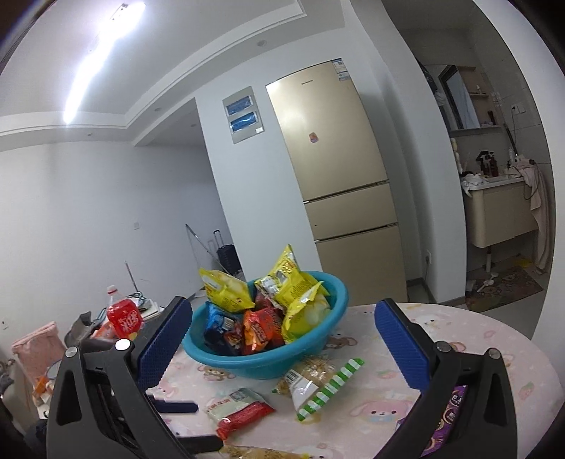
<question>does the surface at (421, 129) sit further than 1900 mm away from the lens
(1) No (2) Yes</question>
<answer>(1) No</answer>
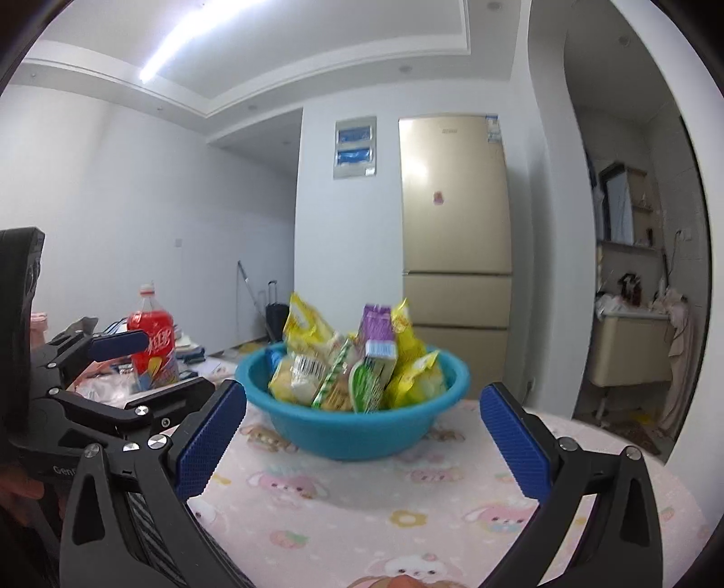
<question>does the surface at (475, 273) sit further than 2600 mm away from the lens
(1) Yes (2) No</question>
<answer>(2) No</answer>
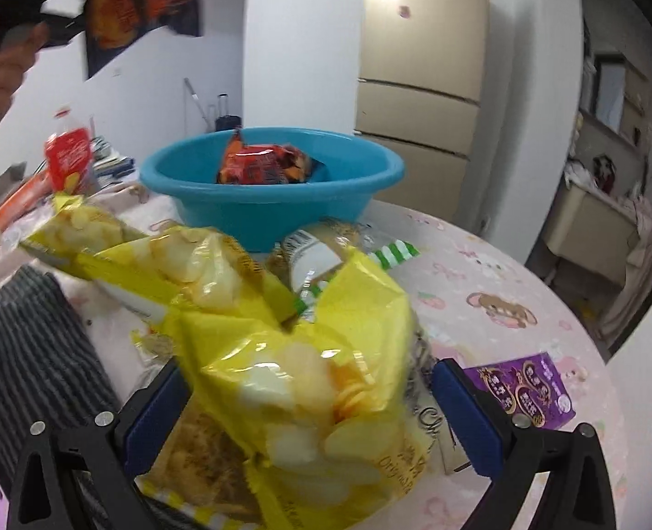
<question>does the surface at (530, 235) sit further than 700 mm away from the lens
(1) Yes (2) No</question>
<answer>(1) Yes</answer>
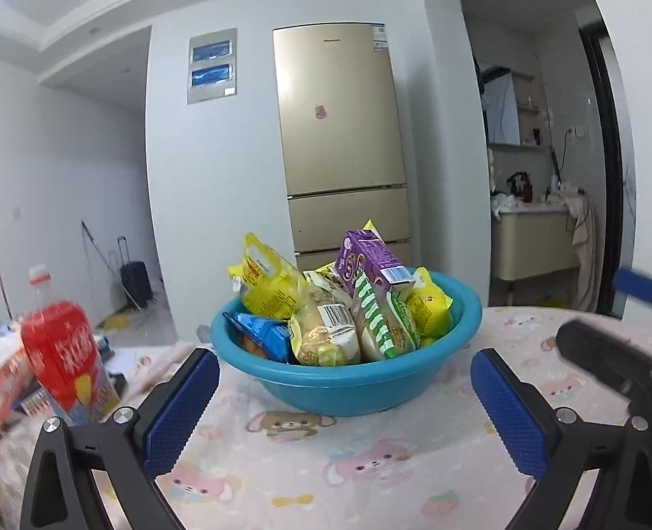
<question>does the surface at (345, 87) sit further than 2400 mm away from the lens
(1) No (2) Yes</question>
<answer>(1) No</answer>
